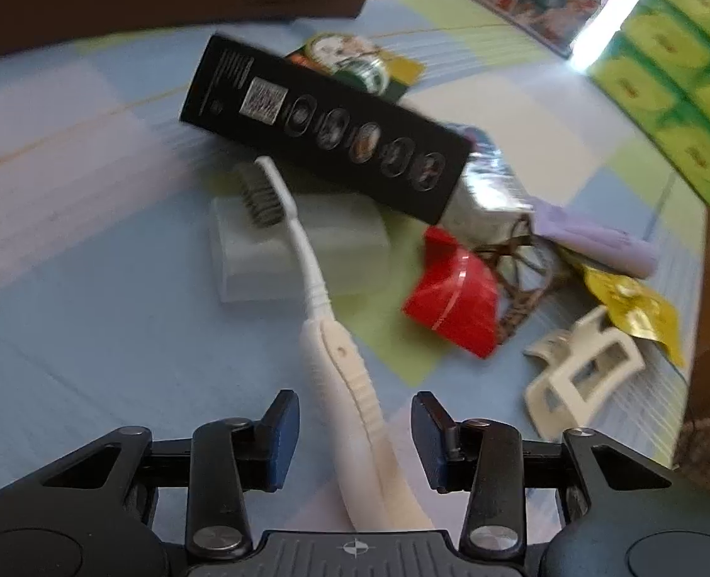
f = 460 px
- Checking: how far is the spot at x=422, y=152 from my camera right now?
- Around 208 mm.
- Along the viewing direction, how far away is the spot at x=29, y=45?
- Estimated at 243 mm.
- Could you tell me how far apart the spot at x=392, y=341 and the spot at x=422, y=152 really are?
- Roughly 91 mm in a straight line.
